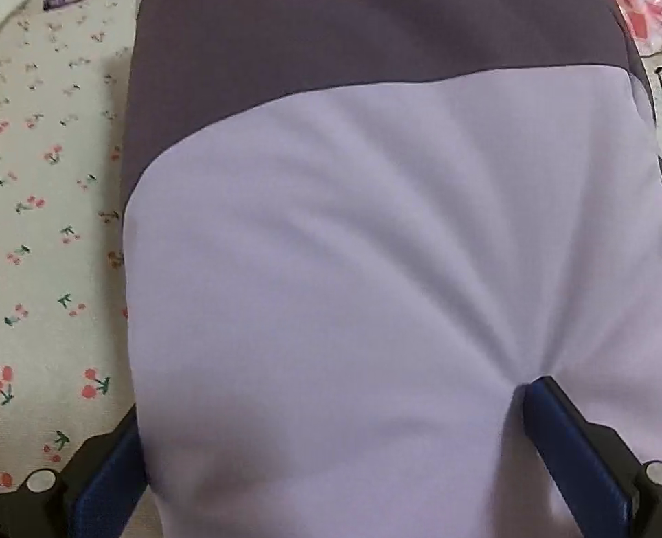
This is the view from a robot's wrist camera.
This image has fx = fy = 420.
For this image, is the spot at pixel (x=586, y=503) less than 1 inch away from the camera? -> no
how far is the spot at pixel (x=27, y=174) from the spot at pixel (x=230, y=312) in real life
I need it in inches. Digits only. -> 8.6
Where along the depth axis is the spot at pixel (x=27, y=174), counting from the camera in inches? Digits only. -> 8.2
